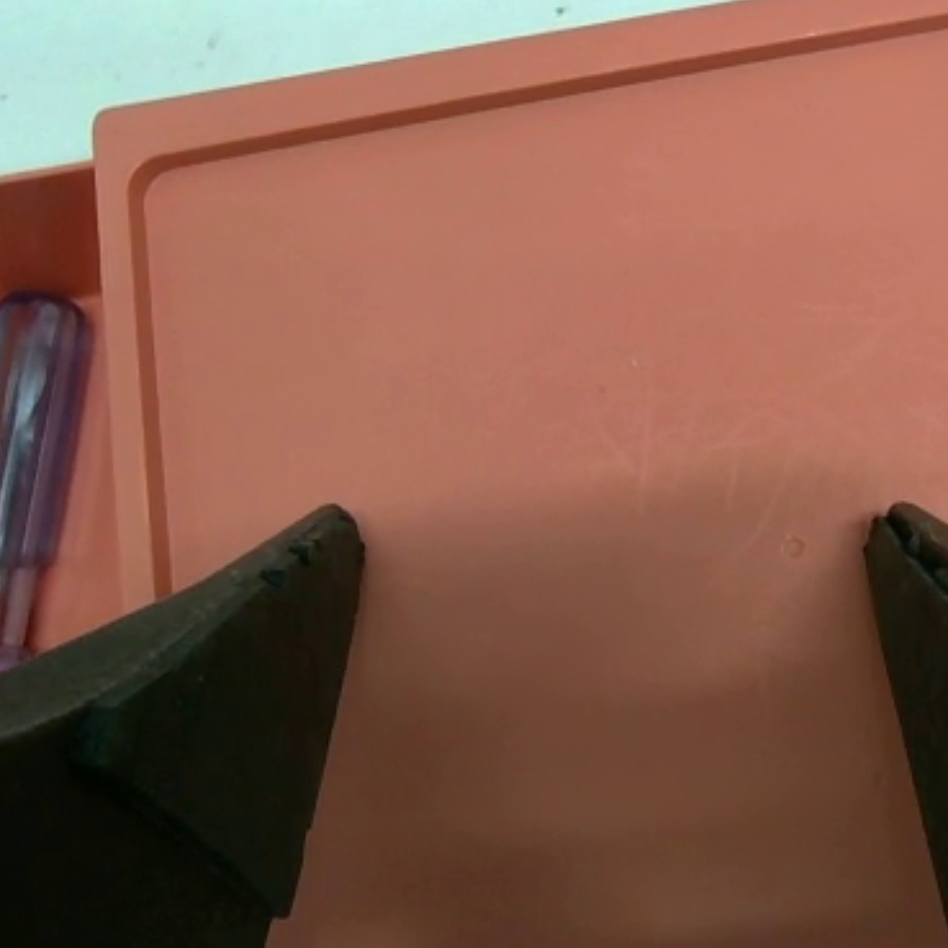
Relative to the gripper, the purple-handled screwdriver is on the left.
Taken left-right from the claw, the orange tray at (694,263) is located 1.3 cm right.
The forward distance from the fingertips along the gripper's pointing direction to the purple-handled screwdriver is 4.3 cm.
